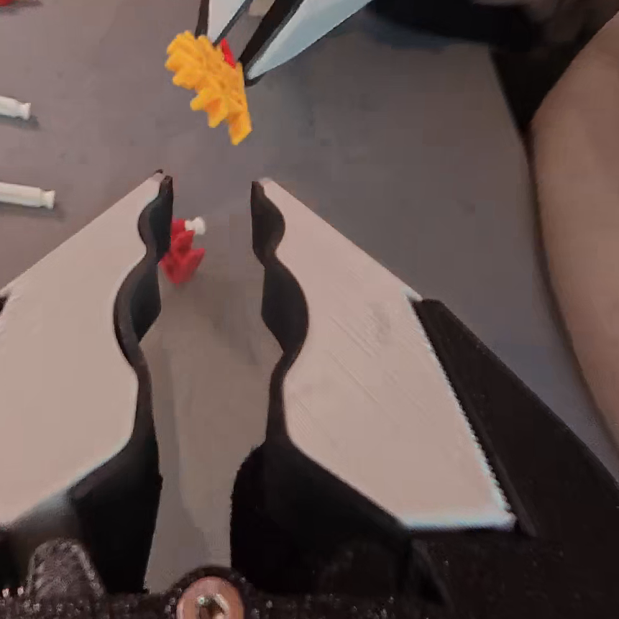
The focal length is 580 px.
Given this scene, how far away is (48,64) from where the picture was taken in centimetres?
22.0

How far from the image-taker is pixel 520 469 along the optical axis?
7.7 cm

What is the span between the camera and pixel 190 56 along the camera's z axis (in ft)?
0.459

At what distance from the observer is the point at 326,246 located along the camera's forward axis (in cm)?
11.0

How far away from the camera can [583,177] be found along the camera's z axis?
294mm

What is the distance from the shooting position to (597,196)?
0.933 feet

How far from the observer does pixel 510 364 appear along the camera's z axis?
25.5cm
